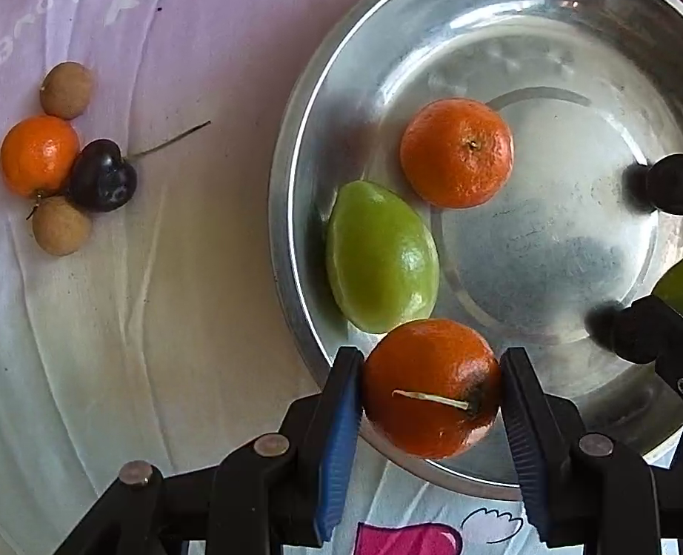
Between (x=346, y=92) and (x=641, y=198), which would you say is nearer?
(x=346, y=92)

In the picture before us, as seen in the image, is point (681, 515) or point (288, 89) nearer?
point (681, 515)

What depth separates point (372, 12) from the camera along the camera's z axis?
0.449 feet

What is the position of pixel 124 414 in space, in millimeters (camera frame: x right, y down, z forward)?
(-96, 59, 176)

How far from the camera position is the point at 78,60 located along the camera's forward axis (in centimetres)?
16.3

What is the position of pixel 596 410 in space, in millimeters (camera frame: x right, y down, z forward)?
(116, 65, 183)

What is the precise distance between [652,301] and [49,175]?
0.726 ft

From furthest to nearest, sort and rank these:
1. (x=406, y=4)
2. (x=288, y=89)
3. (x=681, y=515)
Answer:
(x=288, y=89)
(x=406, y=4)
(x=681, y=515)

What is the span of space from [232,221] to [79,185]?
0.212 ft

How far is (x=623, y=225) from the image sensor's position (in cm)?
18.0

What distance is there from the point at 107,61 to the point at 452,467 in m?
0.217

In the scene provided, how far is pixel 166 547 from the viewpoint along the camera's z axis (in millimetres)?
69

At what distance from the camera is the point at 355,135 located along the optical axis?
0.538 ft

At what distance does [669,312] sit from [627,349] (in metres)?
0.061

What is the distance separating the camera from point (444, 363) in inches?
4.08

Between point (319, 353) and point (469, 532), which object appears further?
point (469, 532)

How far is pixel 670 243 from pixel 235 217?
20.1 cm

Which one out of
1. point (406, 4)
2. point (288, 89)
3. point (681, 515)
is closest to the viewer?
point (681, 515)

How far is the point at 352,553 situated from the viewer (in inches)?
7.21

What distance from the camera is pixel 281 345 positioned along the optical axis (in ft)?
0.578

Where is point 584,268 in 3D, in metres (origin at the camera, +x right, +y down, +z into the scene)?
(0.107, -0.003, 0.181)

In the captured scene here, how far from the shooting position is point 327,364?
0.148m

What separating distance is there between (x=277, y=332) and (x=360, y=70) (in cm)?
10.2
